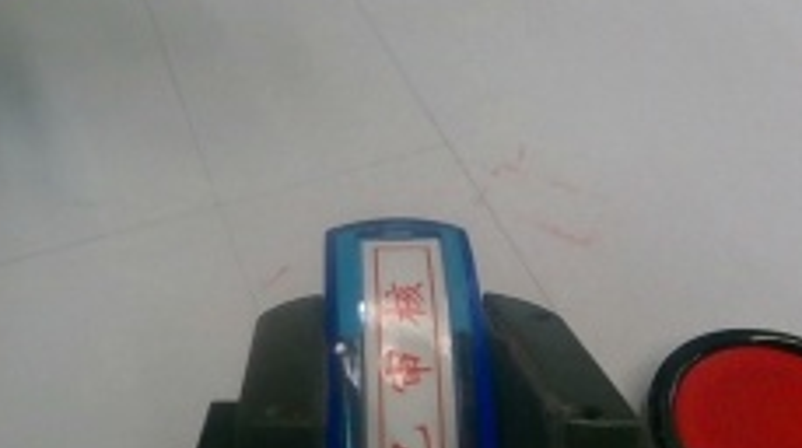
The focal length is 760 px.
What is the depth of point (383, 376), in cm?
8.8
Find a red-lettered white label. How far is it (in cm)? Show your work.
Pixel: (404, 295)
Endpoints: (366, 397), (454, 393)
Span in the image = sqrt((454 - 366)^2 + (397 - 393)^2) = 88 px
True span: about 1.0 cm
Distance = focal length * true span / span in the image = 760 * 1.0 / 88 = 8.6 cm
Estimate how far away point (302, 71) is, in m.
0.325
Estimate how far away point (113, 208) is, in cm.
28.2
